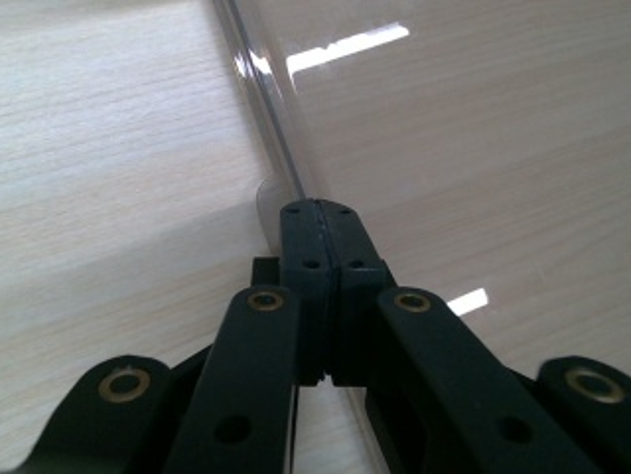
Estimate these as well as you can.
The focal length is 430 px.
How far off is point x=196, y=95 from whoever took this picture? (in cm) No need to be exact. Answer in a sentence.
The depth is 12 centimetres.
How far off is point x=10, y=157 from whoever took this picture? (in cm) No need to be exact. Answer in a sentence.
The depth is 10 centimetres.
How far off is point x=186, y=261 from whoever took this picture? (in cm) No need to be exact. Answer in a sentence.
The depth is 11 centimetres.
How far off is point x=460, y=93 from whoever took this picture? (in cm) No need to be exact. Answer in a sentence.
The depth is 14 centimetres.
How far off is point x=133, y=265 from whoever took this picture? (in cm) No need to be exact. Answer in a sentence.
The depth is 10 centimetres.
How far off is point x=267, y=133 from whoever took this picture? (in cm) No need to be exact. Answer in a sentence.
The depth is 12 centimetres.
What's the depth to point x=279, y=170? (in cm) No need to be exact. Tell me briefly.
12 centimetres.
